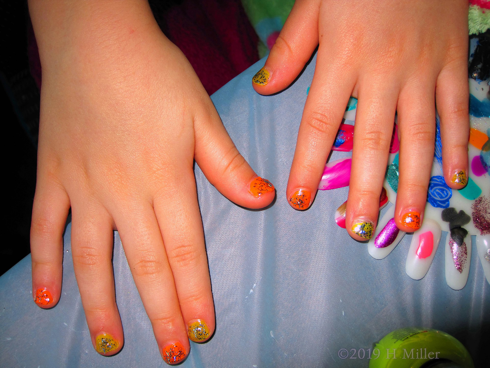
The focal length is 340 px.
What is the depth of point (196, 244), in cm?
12.4
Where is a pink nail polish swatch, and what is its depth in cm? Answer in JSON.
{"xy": [336, 174], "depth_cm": 13.3}
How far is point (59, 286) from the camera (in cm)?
12.6
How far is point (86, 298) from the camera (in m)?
0.12
